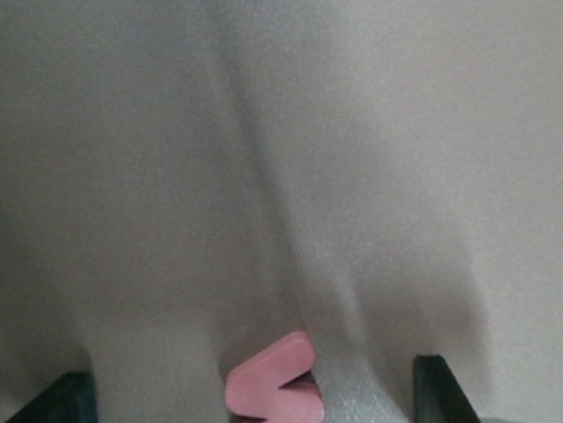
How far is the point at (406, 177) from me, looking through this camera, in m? 0.146 meters.
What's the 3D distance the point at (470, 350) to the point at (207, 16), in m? The distance is about 0.114 meters.
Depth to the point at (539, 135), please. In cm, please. Estimated at 14.7 centimeters.
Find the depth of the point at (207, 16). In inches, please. About 5.6 inches.
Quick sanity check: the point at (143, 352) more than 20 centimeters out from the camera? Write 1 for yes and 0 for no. 0
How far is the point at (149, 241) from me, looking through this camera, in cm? It's roughly 14.4 centimeters from the lens.
